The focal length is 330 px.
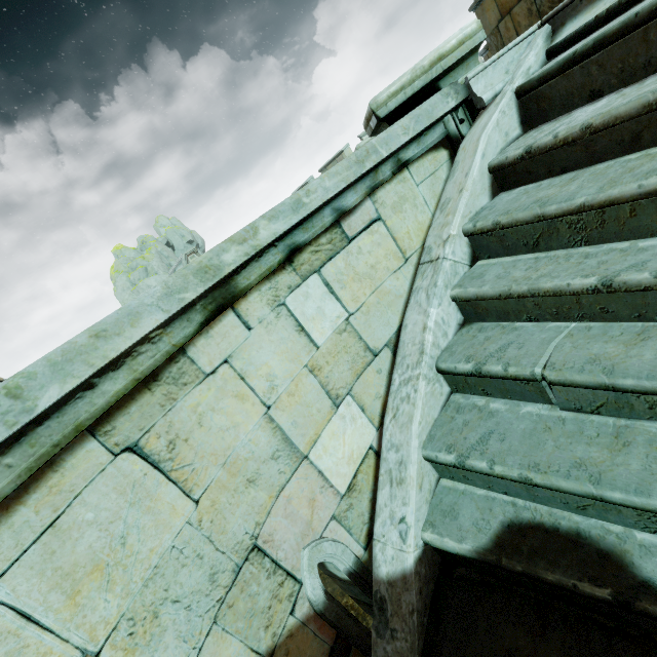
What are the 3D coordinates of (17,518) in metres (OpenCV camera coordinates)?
(-1.05, 0.65, 1.12)

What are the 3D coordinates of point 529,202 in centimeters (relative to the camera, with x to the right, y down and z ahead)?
(122, -76, 199)

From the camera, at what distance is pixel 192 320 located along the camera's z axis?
65.7 inches

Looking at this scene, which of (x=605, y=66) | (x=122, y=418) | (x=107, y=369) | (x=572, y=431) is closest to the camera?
(x=107, y=369)

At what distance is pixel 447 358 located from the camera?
218cm

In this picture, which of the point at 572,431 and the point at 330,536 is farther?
the point at 330,536

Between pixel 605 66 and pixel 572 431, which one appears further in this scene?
pixel 605 66

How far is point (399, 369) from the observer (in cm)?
233

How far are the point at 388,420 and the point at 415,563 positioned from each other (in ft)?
2.64

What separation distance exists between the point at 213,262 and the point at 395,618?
7.05ft

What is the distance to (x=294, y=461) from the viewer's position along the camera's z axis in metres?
1.97

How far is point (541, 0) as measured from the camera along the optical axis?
18.5 ft

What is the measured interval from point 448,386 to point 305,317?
3.59ft

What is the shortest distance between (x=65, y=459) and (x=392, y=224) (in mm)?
2429

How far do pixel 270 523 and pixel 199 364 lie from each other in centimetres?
94

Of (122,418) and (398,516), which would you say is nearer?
(122,418)

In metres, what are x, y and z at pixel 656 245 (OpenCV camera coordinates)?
(1.48, -0.37, 1.48)

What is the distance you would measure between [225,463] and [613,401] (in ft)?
6.14

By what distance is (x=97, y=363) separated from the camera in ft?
4.24

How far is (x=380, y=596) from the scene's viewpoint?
73.9 inches

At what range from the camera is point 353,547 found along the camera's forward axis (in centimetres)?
214

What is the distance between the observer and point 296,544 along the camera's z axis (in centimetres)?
187

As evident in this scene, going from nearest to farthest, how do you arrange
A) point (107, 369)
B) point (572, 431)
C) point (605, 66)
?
point (107, 369), point (572, 431), point (605, 66)
